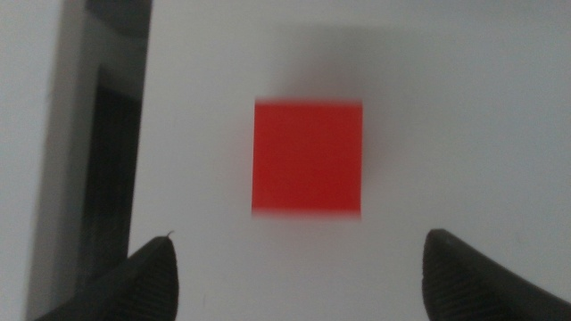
From the gripper's perspective, how far above or below its aim is the red cube at [308, 130] in cm? Leave out the unit. Count down as positive.
Answer: -1.9
Depth to the red cube at [308, 130], please. Use cm. Leave out the unit.
Answer: 18.4
Sideways adjustment for the red cube at [308, 130] in cm? Leave out the unit. Count left as positive.
Answer: -0.7
